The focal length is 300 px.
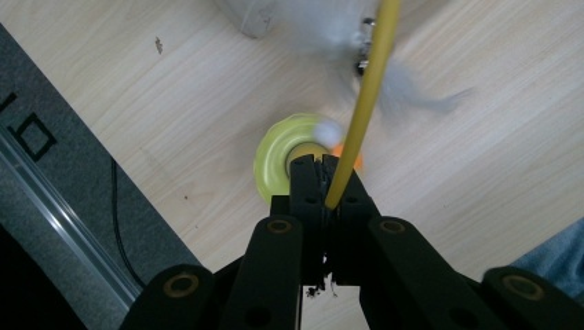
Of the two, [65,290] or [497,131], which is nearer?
[497,131]

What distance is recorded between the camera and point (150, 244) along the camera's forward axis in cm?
101.0

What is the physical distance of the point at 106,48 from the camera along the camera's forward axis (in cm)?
29.5

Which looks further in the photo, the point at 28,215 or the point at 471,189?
the point at 28,215

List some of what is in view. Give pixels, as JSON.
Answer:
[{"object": "yellow toy", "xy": [276, 161]}, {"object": "yellow wand", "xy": [358, 112]}]

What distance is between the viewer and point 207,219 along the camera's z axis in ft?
1.017

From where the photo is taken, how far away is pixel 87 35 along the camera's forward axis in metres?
0.294

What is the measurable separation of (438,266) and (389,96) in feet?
0.805

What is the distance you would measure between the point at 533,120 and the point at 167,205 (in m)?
0.366

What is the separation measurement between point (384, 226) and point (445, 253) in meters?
0.266

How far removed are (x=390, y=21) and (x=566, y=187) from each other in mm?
327

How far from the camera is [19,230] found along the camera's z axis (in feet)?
3.360

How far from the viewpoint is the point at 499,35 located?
26.8 cm

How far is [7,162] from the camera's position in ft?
3.278

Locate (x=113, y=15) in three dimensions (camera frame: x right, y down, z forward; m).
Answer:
(-0.175, -0.147, 0.290)

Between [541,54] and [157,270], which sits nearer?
[541,54]

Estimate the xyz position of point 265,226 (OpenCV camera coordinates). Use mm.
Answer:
(-7, 15, 75)

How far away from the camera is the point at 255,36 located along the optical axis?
0.913 feet
